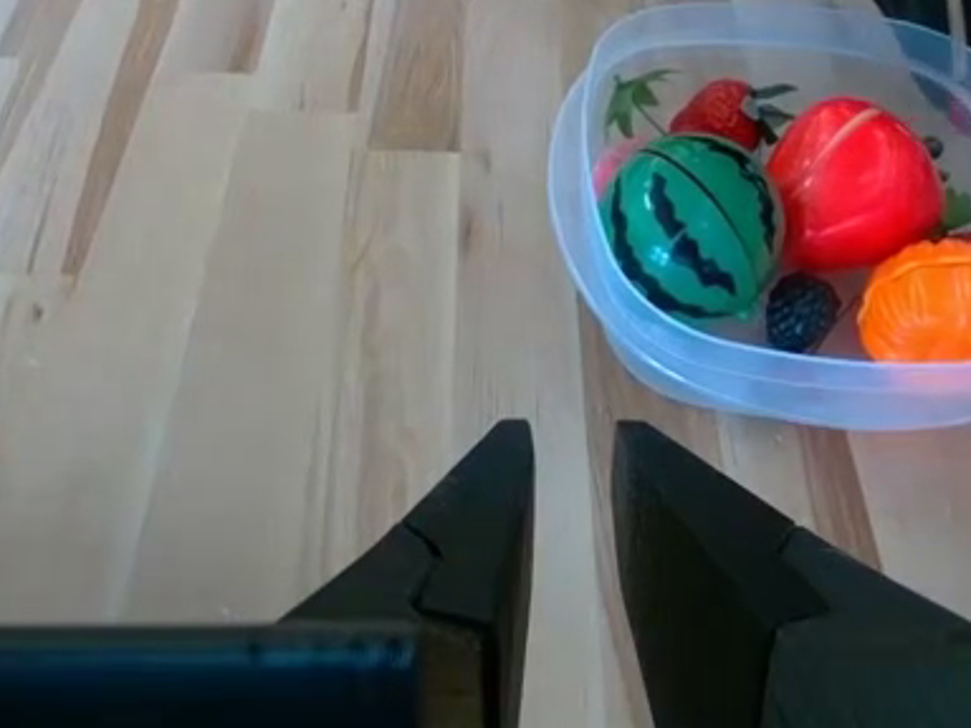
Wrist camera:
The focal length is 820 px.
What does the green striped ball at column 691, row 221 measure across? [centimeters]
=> The green striped ball at column 691, row 221: about 4.9 centimeters.
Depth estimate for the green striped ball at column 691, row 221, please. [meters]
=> Roughly 0.236 meters from the viewpoint.
